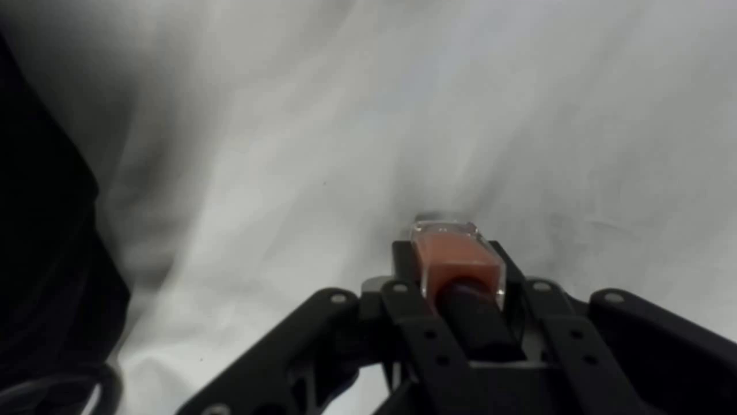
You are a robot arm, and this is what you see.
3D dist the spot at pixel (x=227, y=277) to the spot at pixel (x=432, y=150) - 11.6 centimeters.
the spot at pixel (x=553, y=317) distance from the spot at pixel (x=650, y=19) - 13.2 centimeters.
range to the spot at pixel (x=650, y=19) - 16.3 centimeters.
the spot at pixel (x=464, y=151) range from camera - 18.2 centimeters.
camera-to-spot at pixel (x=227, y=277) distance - 20.7 centimeters.
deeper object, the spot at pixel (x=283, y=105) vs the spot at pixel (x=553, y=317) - The spot at pixel (x=283, y=105).
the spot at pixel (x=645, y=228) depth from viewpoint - 18.8 centimeters.
